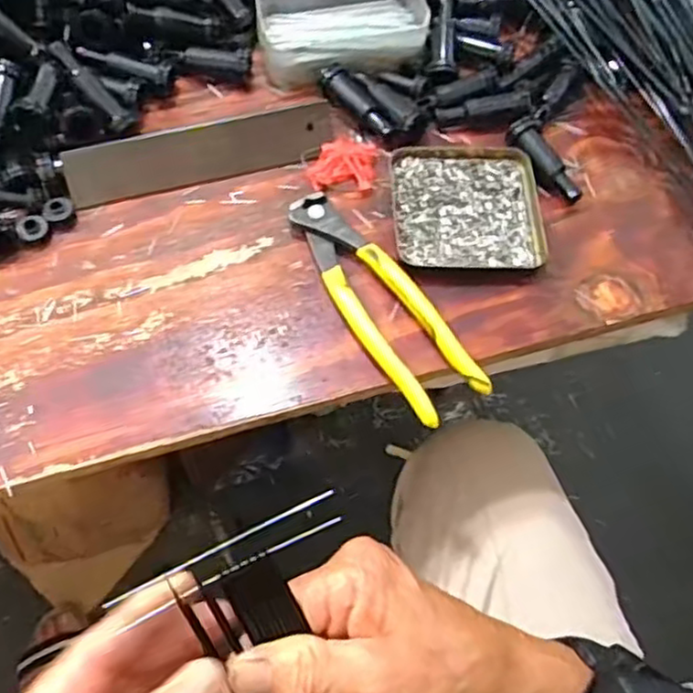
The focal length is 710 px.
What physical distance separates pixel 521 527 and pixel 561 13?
1.234 feet

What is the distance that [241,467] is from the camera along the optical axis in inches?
42.48

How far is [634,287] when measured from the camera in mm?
456

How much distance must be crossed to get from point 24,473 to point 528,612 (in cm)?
34.7

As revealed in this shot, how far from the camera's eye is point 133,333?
16.62 inches

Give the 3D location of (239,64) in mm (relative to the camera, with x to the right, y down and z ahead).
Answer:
(-75, -196, 497)

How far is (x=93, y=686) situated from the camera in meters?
0.26

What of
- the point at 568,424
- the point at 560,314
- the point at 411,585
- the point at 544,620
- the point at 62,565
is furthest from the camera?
the point at 568,424

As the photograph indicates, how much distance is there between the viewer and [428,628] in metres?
0.28

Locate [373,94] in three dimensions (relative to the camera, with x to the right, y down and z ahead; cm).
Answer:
(1.9, -17.5, 49.6)

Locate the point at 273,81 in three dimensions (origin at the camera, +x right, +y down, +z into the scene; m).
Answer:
(-0.052, -0.191, 0.514)

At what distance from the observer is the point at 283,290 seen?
1.457ft

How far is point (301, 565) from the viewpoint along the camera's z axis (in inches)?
41.80

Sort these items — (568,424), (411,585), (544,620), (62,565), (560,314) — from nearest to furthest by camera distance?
(411,585), (560,314), (544,620), (62,565), (568,424)

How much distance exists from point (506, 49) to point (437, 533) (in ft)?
1.18

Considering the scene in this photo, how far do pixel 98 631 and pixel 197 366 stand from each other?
0.18 m

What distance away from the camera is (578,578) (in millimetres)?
511

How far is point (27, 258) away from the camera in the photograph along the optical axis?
44.0 cm

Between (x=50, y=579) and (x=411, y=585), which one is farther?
(x=50, y=579)

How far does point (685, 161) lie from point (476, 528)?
0.30 meters

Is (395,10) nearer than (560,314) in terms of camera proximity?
No

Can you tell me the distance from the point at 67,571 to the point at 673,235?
90.3 centimetres

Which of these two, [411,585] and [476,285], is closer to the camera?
[411,585]
